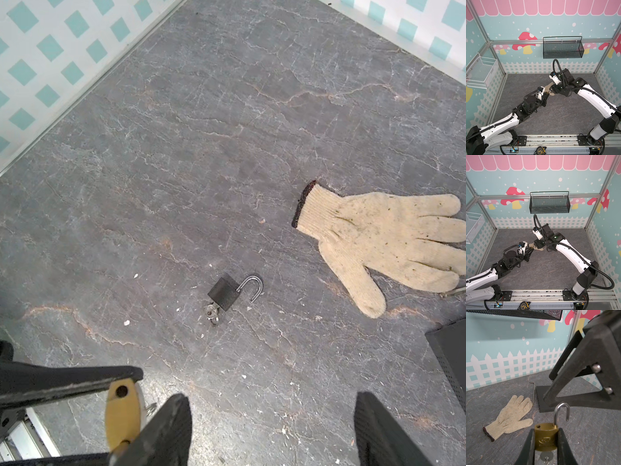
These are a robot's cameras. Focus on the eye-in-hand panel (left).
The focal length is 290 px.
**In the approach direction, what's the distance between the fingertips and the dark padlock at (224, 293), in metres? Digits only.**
0.247

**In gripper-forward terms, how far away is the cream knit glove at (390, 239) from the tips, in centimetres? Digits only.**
27.1

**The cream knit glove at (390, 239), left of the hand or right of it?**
right

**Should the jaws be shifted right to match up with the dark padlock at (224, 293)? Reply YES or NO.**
NO.

